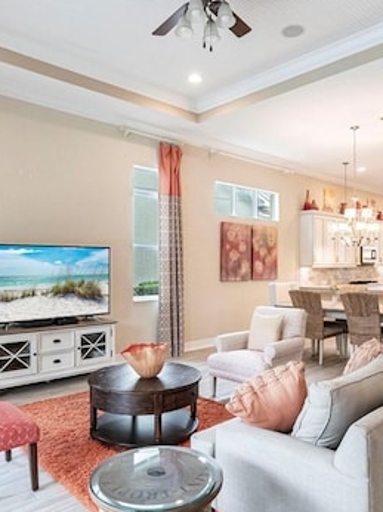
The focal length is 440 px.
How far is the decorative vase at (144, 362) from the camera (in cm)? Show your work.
Edges: (120, 354), (167, 354)
Physical span ≈ 34.2 cm
Span in pixels = 167 - 120 = 47 px
Depth = focal length * physical span / span in pixels = 440 * 34.2 / 47 = 320.2 cm
